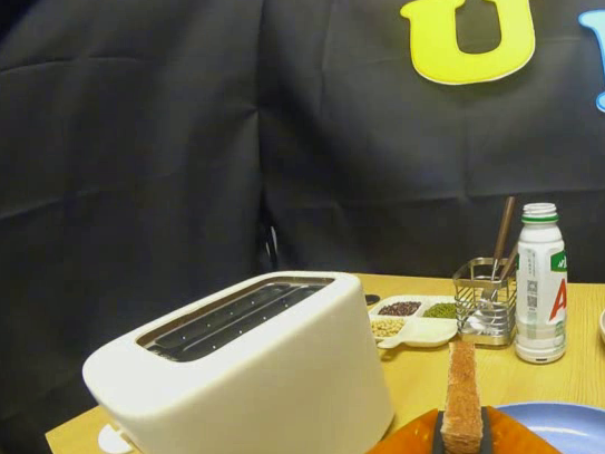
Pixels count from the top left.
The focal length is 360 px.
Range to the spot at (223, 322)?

25.0 centimeters

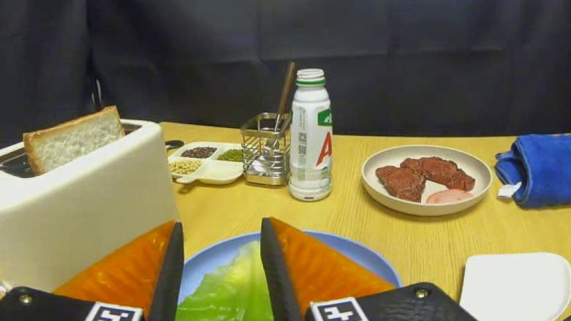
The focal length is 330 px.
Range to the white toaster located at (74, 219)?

20.9 centimeters

